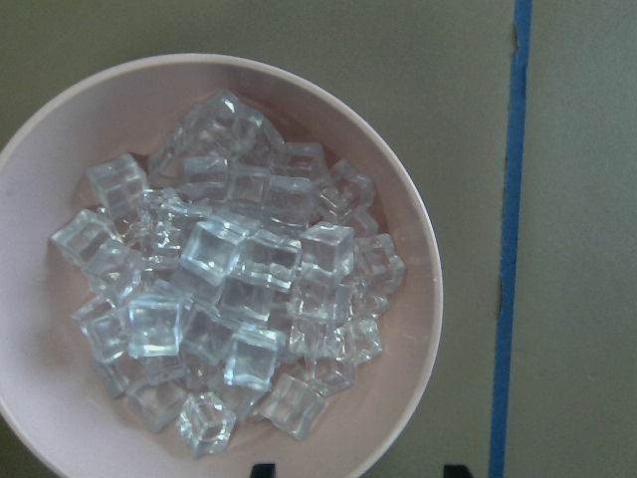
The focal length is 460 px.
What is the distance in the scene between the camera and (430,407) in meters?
0.30

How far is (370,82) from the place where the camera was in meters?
0.28

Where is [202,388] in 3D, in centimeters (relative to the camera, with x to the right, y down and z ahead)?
(-6.2, 8.1, 24.5)

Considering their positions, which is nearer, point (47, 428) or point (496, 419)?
point (47, 428)

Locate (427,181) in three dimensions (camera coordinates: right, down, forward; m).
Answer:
(0.066, -0.034, 0.282)

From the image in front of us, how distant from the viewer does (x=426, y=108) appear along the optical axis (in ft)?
0.91

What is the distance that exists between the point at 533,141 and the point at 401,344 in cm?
15.3

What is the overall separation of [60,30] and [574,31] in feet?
1.01

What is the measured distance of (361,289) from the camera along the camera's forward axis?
0.23m

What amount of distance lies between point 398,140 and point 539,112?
0.09 metres

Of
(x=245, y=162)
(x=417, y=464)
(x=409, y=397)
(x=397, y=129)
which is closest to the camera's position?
(x=409, y=397)

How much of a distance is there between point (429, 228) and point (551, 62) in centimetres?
16.3

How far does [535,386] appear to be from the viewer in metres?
0.30

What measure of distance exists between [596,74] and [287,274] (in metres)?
0.22

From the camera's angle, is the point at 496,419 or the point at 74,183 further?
the point at 496,419

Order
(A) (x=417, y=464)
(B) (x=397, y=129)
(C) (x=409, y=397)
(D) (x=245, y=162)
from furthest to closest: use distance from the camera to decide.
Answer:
(A) (x=417, y=464) → (B) (x=397, y=129) → (D) (x=245, y=162) → (C) (x=409, y=397)

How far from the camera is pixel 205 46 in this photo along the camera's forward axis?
0.904ft

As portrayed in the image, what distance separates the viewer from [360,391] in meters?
0.24

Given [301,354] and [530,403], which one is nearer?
[301,354]

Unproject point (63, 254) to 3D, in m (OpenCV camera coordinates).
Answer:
(-0.134, 0.009, 0.240)

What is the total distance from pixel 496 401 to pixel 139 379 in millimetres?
218

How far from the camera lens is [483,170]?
281mm

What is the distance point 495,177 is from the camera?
28.1cm
